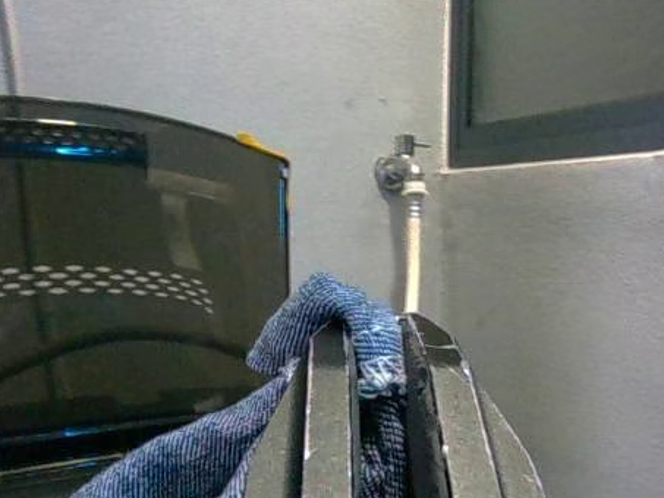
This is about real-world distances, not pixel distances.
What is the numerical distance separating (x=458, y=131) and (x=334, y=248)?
27.6 centimetres

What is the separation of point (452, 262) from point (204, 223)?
1.552ft

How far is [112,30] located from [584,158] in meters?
0.606

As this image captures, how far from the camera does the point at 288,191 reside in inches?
26.20

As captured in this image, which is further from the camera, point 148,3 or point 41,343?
point 148,3

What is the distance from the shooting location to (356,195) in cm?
86.8

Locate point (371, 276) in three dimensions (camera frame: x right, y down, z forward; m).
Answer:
(0.059, 0.040, 0.886)

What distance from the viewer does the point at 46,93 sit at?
2.181 ft

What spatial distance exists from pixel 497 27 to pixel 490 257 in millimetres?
350

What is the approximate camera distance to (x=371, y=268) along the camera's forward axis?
34.85 inches

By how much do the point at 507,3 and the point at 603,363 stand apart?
0.541 meters

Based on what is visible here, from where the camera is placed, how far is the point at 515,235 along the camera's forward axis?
0.846 meters

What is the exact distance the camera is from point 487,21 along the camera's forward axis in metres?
0.925

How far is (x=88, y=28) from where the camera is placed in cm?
68.0

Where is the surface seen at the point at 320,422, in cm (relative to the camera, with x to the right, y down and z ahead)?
(-0.2, 2.3, 8.0)

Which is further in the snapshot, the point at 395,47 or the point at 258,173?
the point at 395,47

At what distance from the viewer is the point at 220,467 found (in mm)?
115

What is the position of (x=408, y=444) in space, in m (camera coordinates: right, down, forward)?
(0.011, 0.029, 0.088)

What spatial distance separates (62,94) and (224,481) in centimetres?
66.4

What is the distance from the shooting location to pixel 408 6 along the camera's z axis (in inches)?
34.49
